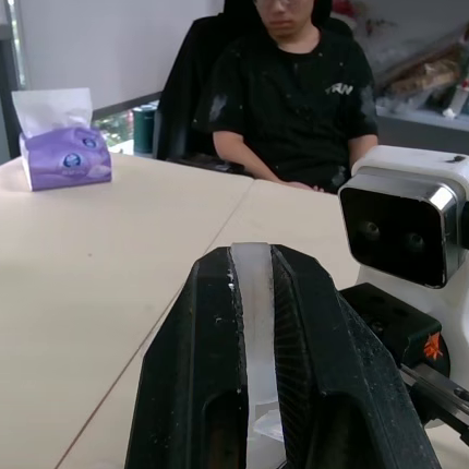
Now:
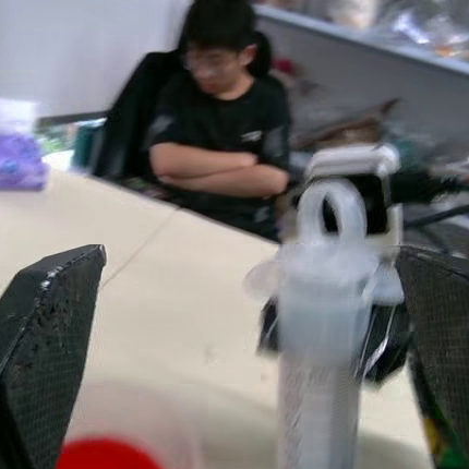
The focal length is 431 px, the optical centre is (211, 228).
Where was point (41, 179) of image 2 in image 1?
[108, 168]
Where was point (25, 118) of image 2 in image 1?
[82, 106]
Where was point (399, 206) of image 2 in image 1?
moved
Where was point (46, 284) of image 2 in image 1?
on the gripper
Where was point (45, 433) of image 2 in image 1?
on the gripper
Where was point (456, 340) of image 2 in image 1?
on the gripper
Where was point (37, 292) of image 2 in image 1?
on the gripper
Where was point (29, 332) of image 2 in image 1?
on the gripper
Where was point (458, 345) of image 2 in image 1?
on the gripper
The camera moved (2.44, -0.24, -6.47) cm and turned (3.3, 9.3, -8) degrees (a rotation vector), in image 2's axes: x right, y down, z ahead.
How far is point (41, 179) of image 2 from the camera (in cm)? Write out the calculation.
In image 1: (108, 168)
Lens distortion: small
Corrected for the turn = (108, 168) rotated by (-3.3, -9.3, 8) degrees = (40, 171)
Shift in y = 171 − 179 = -8 px, too small to triangulate
Depth by eye ≈ 66.1 cm
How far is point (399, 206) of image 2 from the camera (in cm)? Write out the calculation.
In image 1: it moved, so can't triangulate
Depth by eye ≈ 22.8 cm
